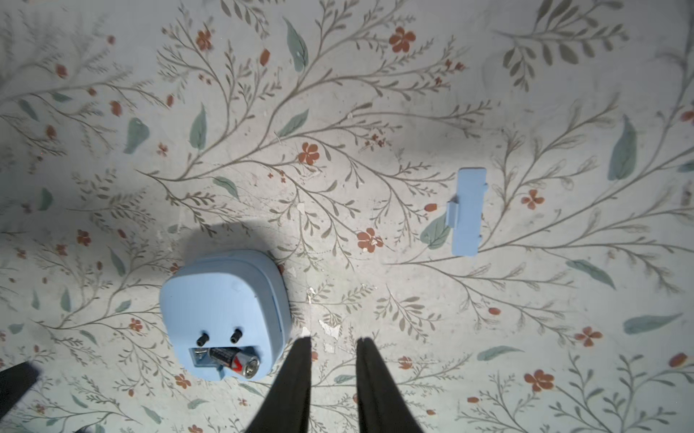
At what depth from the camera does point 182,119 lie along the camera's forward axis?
0.639ft

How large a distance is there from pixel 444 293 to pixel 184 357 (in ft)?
0.70

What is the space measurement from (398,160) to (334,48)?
0.268 feet

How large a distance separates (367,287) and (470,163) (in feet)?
0.38

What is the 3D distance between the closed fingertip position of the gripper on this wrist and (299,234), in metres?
0.11

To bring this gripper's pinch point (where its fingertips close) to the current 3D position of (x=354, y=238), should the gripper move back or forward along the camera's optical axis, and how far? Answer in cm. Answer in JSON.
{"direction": "forward", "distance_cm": 9.5}

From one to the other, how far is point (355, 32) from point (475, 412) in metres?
0.29

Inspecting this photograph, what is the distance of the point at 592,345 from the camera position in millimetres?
174

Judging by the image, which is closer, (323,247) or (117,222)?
(323,247)

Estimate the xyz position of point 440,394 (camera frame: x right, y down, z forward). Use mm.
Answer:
(89, 146, 208)

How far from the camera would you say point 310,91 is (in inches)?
6.77

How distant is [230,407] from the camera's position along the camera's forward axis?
259 millimetres

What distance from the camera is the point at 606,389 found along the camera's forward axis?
17.9cm

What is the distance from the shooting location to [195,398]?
0.873 ft

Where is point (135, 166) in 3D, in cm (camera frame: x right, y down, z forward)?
(-17.7, -3.7, 21.3)

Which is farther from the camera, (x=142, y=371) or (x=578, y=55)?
(x=142, y=371)

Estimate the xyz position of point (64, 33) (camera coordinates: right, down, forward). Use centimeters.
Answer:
(-22.1, -13.5, 19.6)

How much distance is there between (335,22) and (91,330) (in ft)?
1.25

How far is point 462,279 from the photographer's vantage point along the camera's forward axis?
182mm

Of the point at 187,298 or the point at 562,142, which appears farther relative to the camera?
the point at 187,298

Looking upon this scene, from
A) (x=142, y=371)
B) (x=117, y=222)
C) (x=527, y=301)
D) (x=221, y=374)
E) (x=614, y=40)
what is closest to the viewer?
(x=614, y=40)

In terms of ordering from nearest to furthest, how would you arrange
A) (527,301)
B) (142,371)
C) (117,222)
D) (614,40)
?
(614,40) < (527,301) < (117,222) < (142,371)

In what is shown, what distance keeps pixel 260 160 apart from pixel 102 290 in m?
0.23

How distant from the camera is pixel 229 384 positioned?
0.825ft

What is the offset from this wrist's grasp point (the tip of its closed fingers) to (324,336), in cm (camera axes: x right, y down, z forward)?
(-1.1, 5.3, 12.1)

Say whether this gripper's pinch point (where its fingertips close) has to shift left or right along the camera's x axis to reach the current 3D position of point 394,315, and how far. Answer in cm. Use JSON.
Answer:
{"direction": "right", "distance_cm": 4.7}

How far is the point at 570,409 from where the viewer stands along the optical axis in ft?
0.62
